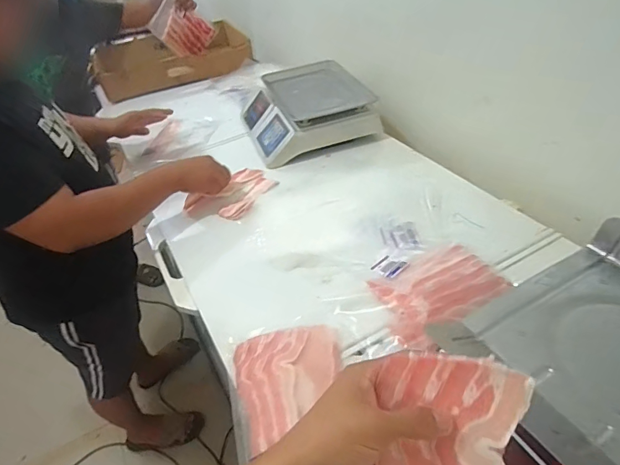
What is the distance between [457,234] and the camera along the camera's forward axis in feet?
2.677

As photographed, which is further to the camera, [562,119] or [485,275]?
[562,119]

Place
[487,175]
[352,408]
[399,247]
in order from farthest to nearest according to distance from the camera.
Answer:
1. [487,175]
2. [399,247]
3. [352,408]

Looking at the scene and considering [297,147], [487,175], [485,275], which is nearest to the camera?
[485,275]

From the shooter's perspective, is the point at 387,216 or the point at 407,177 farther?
the point at 407,177

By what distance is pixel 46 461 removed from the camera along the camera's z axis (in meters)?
1.569

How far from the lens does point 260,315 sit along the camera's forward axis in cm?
72.2

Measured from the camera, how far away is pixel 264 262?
0.803 metres

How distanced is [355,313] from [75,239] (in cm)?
56.3

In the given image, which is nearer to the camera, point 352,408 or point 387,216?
point 352,408

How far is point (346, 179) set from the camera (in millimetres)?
963

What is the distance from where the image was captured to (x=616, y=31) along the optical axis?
2.319ft

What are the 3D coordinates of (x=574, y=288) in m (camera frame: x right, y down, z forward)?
(0.352, 0.074, 0.573)

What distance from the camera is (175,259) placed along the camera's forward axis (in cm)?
82.7

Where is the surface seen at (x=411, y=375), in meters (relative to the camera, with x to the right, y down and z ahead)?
(0.079, 0.112, 0.329)

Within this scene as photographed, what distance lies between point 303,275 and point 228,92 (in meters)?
0.902

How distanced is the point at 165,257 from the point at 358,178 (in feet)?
1.525

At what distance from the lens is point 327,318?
0.688m

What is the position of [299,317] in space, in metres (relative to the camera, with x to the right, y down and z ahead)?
(-0.020, 0.144, 0.701)

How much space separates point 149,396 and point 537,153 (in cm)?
167.2

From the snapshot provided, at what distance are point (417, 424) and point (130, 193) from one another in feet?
2.399

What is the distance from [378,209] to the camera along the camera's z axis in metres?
0.875

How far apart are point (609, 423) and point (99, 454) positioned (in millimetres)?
1656
